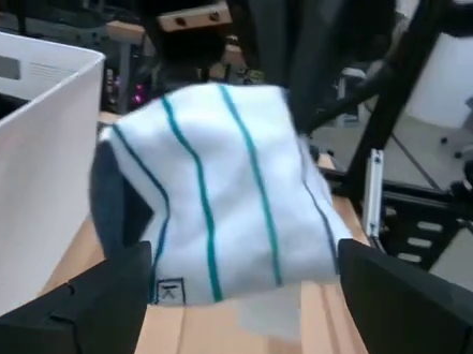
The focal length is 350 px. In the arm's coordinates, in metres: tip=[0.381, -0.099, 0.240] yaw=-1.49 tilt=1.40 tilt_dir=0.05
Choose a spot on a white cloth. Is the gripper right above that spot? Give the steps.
White cloth: pixel (245, 231)
Going straight down, the gripper lands at: (244, 277)
Gap right in the picture ≈ -0.001 m
Gap up in the picture ≈ 0.010 m
Picture right, in the arm's axes = (cos(yaw), sin(yaw)) = (cos(-1.49), sin(-1.49)) = (0.081, -0.997)
Picture up, in the arm's axes = (-sin(yaw), cos(yaw)) = (0.997, 0.081)
Move = gap right × picture right + gap up × picture up = -0.001 × (0.081, -0.997) + 0.010 × (0.997, 0.081) = (0.010, 0.002) m
Goal = tip + move = (0.381, -0.099) + (0.010, 0.002) = (0.391, -0.097) m
Distance to move = √(0.010² + 0.002²) = 0.010 m
Lined up (within 0.02 m)? 0.010 < 0.02, so yes
